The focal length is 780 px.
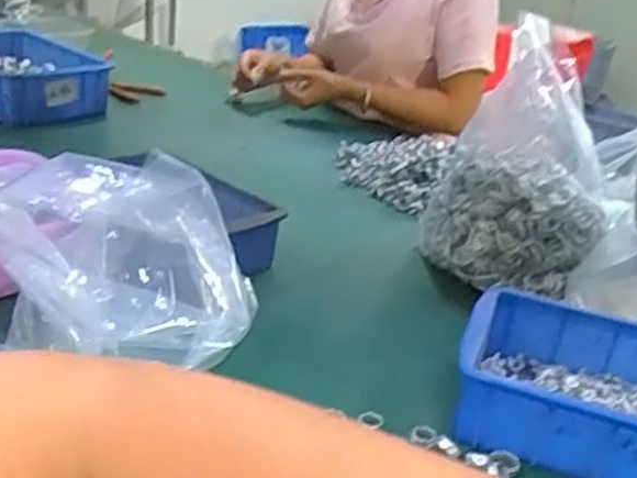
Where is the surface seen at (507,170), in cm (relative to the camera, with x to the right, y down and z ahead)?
(19.4, -6.9, 82.4)

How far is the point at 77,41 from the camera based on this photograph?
1.54 meters

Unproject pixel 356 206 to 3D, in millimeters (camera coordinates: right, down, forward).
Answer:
(52, -45, 1104)

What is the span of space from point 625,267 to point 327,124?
0.66 m

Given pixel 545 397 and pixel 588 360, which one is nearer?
pixel 545 397

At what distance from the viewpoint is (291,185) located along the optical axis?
3.812 ft

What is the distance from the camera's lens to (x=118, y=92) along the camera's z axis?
1.38 meters

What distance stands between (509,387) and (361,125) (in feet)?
2.93

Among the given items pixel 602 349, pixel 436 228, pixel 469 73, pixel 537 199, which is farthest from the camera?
pixel 469 73

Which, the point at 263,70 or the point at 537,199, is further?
the point at 263,70

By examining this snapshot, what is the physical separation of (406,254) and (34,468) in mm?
794

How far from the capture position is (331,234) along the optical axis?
40.93 inches

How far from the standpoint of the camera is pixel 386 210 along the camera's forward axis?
1.09 meters

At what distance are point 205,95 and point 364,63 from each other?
287 millimetres

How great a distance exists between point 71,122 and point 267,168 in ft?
1.12

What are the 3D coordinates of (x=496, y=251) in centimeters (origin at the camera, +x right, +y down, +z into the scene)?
(19.1, 1.4, 85.2)

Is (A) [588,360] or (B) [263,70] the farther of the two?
(B) [263,70]

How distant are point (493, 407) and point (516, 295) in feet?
0.55

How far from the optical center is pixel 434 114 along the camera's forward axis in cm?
140.6

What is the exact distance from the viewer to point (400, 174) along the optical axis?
113.4 cm

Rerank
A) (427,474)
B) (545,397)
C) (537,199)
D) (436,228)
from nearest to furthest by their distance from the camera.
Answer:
1. (427,474)
2. (545,397)
3. (537,199)
4. (436,228)

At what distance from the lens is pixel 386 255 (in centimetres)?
97.7

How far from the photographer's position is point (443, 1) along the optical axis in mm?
1368
